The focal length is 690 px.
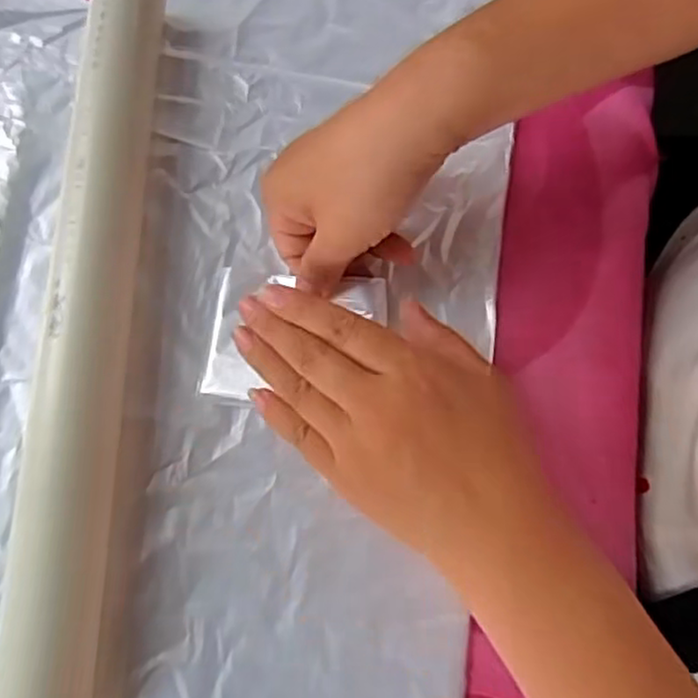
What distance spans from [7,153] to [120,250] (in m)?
0.091

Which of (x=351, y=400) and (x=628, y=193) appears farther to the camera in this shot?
(x=628, y=193)

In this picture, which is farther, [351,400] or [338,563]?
[338,563]

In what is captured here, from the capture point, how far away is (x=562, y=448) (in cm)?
34.0

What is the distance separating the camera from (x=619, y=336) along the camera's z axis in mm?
351

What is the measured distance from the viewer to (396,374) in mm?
276

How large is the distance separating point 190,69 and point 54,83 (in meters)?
0.073

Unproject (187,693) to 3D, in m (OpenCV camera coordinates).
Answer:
(-0.070, 0.142, 0.311)

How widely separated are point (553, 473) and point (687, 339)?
0.318 feet

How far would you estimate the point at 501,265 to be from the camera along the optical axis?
0.349 m

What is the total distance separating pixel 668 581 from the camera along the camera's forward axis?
346mm

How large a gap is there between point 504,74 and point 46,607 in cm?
27.4

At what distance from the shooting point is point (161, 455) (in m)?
0.324

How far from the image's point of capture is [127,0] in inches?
12.51

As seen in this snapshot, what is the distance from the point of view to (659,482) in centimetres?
35.3

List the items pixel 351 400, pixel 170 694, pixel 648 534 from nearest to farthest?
1. pixel 351 400
2. pixel 170 694
3. pixel 648 534

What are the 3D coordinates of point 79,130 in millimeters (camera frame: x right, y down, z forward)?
(-127, -104, 305)

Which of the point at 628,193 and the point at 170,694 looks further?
the point at 628,193

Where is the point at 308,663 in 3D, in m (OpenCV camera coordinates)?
(-0.019, 0.131, 0.317)

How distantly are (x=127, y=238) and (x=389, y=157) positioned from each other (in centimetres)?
13.3

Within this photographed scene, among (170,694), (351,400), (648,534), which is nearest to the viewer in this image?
(351,400)

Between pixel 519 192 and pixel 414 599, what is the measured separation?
7.79 inches

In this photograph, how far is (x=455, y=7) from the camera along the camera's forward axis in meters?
0.375
